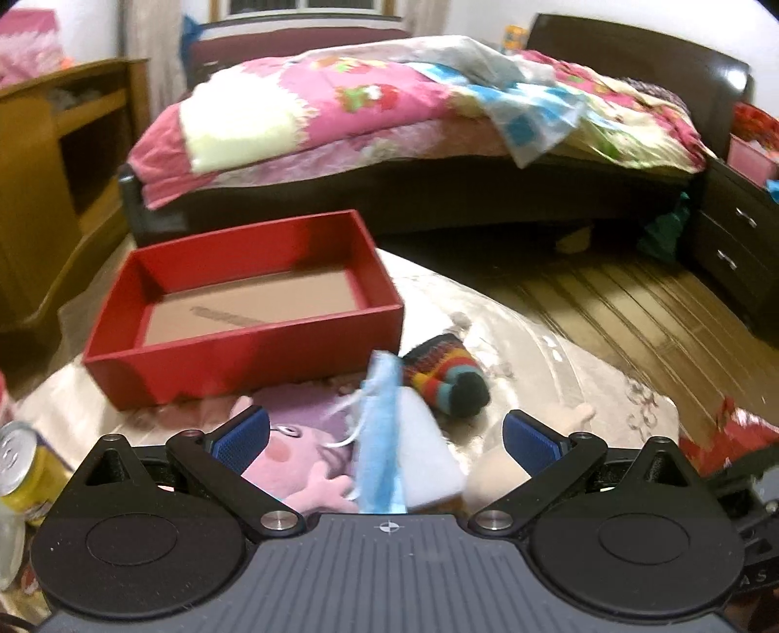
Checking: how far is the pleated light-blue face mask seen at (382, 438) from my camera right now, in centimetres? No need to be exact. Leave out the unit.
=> 21
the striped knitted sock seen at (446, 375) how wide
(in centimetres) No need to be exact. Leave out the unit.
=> 6
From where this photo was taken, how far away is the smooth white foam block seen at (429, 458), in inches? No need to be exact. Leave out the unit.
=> 10
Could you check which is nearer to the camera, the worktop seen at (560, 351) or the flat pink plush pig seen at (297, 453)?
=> flat pink plush pig
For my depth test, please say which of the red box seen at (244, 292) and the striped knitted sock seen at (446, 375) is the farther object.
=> red box
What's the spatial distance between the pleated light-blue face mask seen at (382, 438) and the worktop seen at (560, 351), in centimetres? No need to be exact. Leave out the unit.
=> 25
